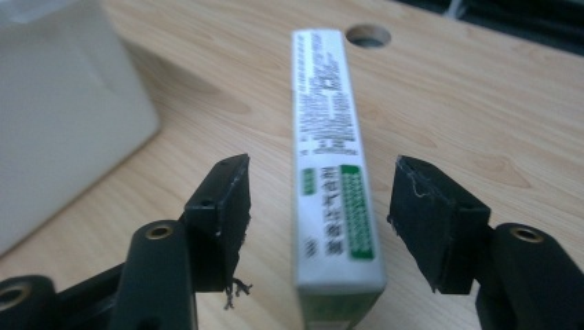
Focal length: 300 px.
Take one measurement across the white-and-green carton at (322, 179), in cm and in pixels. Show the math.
Actual size: about 2.8 cm
Opposite edges: (295, 184), (367, 172)
Size in the image = sqrt((367 - 295)^2 + (184 - 172)^2) = 73 px
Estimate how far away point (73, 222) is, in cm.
20.6
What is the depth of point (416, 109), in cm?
26.1
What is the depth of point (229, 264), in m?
0.080
